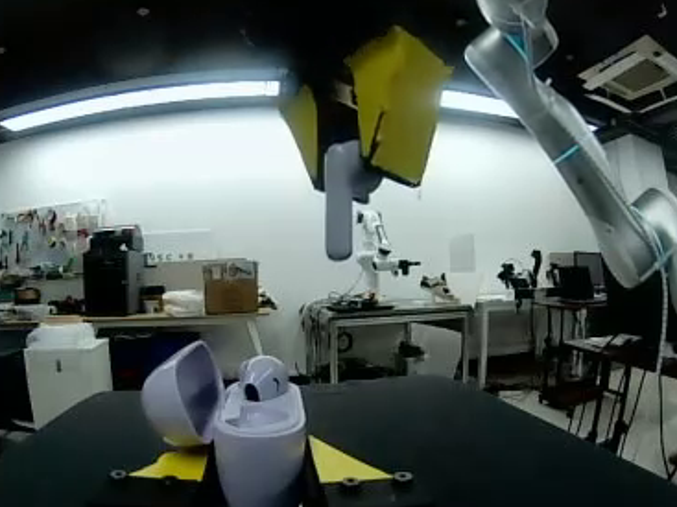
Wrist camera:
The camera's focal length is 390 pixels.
By my estimate, the lavender earbud case at <262, 459> is 0.08 meters from the camera.
The depth of pixel <567, 255> is 3.60 meters.
In this image, the depth of pixel <35, 111> is roughly 2.33 meters.
From the lens, pixel <572, 362> is about 2.94 meters away.
The camera sees pixel <463, 220> at a depth of 3.42 meters.
Measured from the camera, pixel <144, 163> is 2.96 meters away.
In camera coordinates, pixel <120, 179> has a depth of 2.90 meters.
